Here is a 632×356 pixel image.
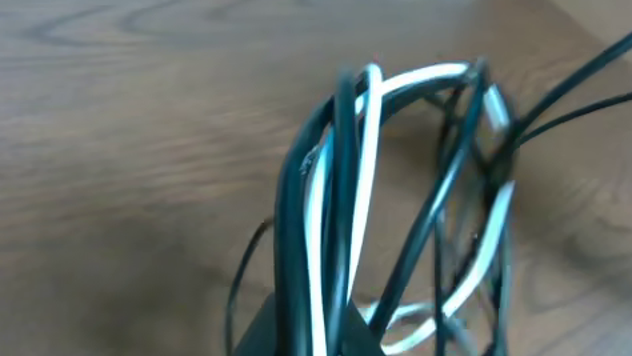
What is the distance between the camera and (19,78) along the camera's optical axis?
1.291 ft

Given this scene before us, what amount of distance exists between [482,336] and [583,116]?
0.418 m

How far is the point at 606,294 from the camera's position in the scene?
43.7 cm

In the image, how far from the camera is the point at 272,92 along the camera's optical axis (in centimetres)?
47.4

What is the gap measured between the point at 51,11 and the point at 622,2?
0.890m

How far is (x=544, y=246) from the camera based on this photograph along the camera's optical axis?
1.480 feet

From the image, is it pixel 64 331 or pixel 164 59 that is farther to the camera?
pixel 164 59

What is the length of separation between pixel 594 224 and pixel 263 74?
1.350 ft

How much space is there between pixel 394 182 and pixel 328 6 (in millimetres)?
306

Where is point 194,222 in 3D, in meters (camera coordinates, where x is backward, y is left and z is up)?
(-0.358, 0.101, -0.036)

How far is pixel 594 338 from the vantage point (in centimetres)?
40.1

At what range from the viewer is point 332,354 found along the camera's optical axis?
2.82 inches

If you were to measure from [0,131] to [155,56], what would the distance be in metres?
0.165

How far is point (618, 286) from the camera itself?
44.7 centimetres

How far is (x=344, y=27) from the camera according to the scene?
1.935ft

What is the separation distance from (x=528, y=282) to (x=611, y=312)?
9.0cm

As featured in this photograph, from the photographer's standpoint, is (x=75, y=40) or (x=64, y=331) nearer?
(x=64, y=331)

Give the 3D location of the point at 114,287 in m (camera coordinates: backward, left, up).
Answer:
(-0.311, 0.146, -0.078)

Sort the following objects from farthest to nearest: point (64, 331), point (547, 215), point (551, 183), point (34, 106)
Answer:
point (551, 183)
point (547, 215)
point (34, 106)
point (64, 331)

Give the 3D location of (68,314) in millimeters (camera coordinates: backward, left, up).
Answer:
(-292, 168, -92)

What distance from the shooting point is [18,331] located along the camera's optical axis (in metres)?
0.278

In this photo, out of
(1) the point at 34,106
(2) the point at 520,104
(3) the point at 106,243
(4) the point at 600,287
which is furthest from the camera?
(2) the point at 520,104

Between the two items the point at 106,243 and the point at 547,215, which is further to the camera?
the point at 547,215
